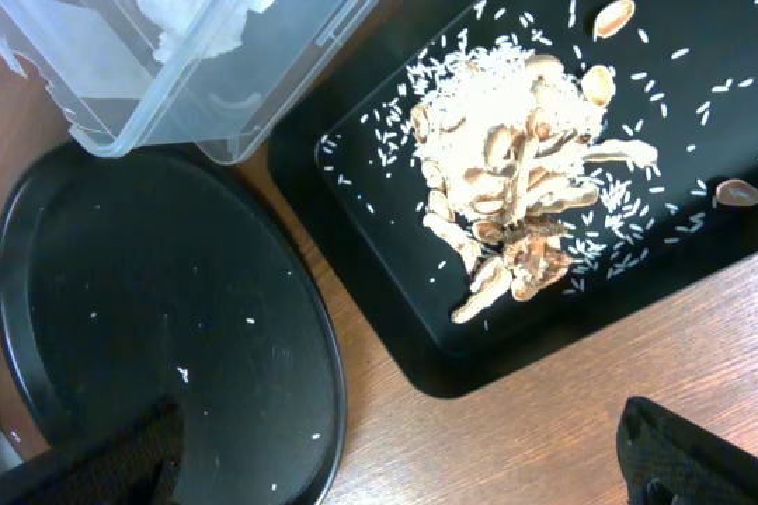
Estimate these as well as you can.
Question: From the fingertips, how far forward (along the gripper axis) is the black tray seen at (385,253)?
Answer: 7.7 inches.

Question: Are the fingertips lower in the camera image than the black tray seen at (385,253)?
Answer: Yes.

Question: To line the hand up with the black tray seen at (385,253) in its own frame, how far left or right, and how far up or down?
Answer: Left 0.4 inches, then down 2.0 inches.

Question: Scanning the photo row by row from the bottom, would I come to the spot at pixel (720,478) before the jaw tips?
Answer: Yes.

